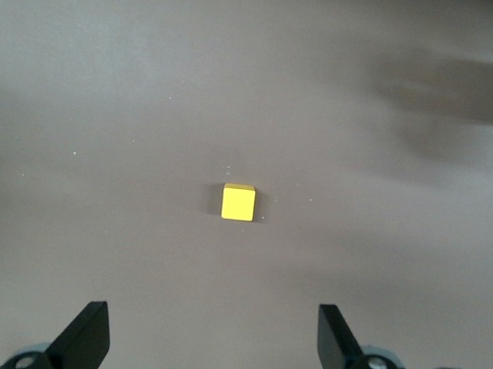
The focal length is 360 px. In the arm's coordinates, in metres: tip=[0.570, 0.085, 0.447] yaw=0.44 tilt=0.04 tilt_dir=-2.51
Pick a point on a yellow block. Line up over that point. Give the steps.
Yellow block: at (239, 196)
Going straight down, the gripper lands at: (242, 187)
Offset right in the image: about -0.004 m
Offset up in the image: about -0.011 m
Image right, in the arm's axes = (cos(yaw), sin(yaw)) = (cos(0.44), sin(0.44)) = (0.905, 0.426)
Image up, in the arm's axes = (-sin(yaw), cos(yaw)) = (-0.426, 0.905)
Move = offset right * image right + offset up * image up = -0.004 * (0.905, 0.426) + (-0.011) * (-0.426, 0.905) = (0.001, -0.012) m
Target = tip + move = (0.570, 0.085) + (0.001, -0.012) = (0.571, 0.073) m
Length of the move = sqrt(0.001^2 + (-0.012)^2) = 0.012 m
Already lined up (within 0.02 m)? 0.012 < 0.02, so yes
